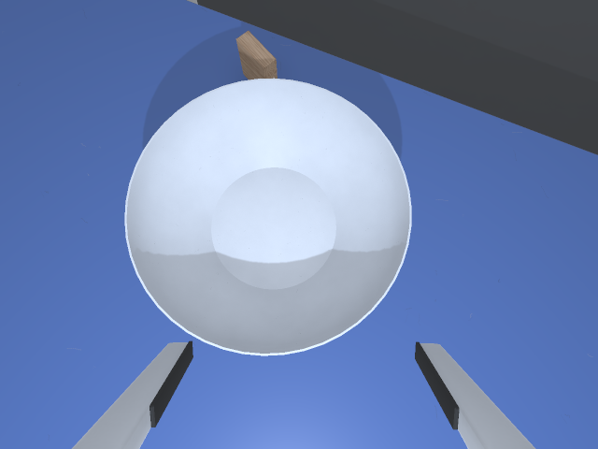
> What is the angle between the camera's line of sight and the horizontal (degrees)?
77
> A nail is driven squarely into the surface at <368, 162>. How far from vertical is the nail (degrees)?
60
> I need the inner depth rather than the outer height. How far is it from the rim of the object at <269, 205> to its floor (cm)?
7.8
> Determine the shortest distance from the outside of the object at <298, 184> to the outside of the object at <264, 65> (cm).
3.2
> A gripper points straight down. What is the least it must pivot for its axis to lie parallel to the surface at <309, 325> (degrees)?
32
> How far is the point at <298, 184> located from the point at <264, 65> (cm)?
12.1
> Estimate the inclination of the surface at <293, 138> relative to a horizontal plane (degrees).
48
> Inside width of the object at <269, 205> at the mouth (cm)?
23.0
